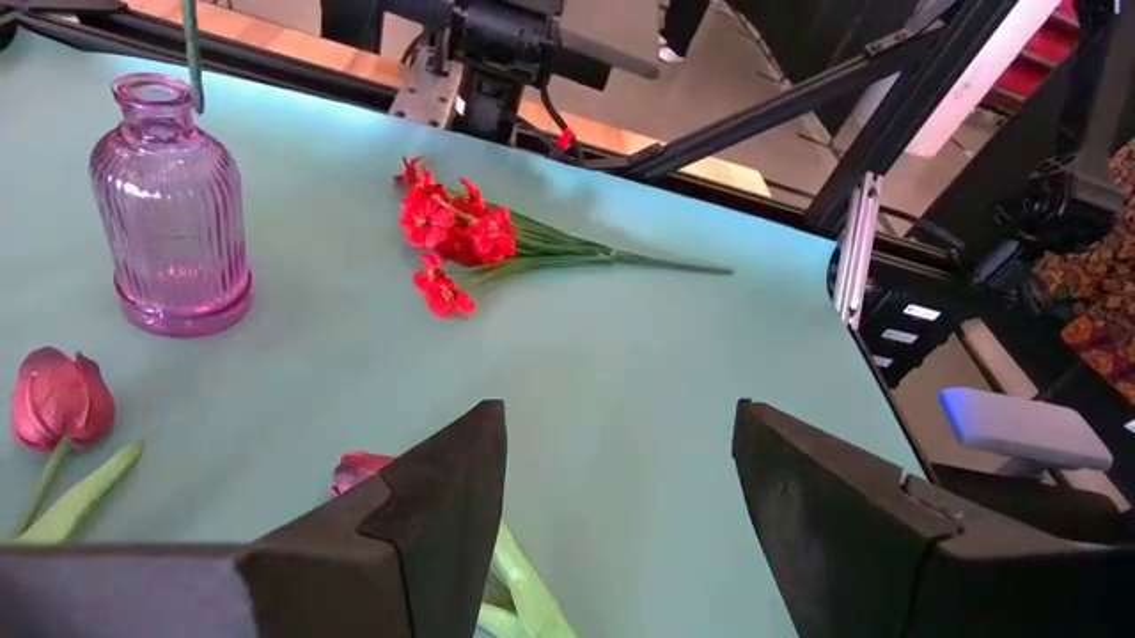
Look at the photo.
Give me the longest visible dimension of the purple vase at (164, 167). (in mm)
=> ~132 mm
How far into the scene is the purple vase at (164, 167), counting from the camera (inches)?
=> ~10.1 in
